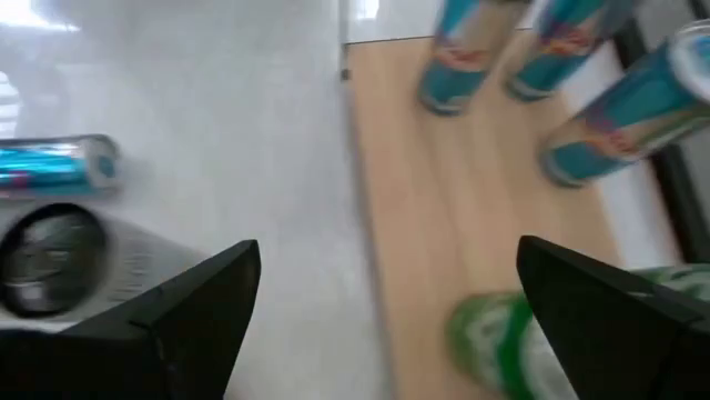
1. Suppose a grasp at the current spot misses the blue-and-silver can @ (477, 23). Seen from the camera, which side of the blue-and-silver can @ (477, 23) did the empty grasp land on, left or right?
left
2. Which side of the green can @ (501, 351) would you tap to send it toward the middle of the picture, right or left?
right
